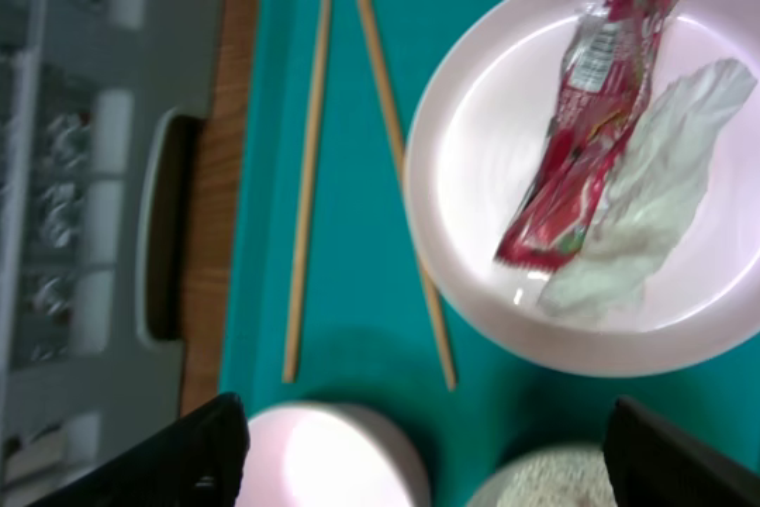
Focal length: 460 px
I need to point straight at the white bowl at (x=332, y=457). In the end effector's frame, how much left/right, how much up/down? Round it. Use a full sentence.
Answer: The alignment correction needed for the white bowl at (x=332, y=457) in the gripper's own frame is 5 cm left and 13 cm down.
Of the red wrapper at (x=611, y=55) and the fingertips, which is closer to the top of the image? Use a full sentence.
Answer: The red wrapper at (x=611, y=55) is closer to the top edge than the fingertips.
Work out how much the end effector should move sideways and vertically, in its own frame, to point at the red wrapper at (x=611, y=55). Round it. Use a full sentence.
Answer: To center the red wrapper at (x=611, y=55) on the tool axis, the gripper moves 8 cm right and 7 cm up.
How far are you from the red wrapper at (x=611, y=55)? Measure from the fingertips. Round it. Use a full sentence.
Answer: The distance separating the red wrapper from the fingertips is 19 cm.
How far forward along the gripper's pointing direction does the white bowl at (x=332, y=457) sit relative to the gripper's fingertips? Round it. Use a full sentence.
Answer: Moving straight along its axis, the tool tip reaches the level of the white bowl at (x=332, y=457) after 10 cm.
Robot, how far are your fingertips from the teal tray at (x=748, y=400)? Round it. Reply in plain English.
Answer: Straight-line range from the fingertips to the teal tray: 18 cm.
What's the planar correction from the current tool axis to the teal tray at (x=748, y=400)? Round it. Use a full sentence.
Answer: The sideways and vertical offset from the gripper's axis to the teal tray at (x=748, y=400) is 14 cm right and 7 cm down.
